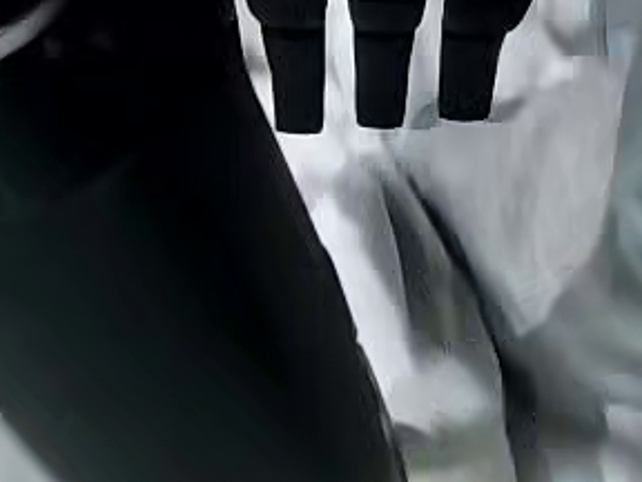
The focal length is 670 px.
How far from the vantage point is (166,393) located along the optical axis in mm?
49

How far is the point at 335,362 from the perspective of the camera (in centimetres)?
5.8

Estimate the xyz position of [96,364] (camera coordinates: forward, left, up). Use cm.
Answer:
(4.7, 1.5, -0.8)

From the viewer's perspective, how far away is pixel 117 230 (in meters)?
0.042

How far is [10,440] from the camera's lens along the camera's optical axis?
22.0 centimetres

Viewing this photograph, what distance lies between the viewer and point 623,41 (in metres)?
0.145

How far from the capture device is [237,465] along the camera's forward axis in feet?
0.181

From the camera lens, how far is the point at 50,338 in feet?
0.148

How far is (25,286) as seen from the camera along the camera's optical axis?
4.3cm

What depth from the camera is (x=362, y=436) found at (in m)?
0.062
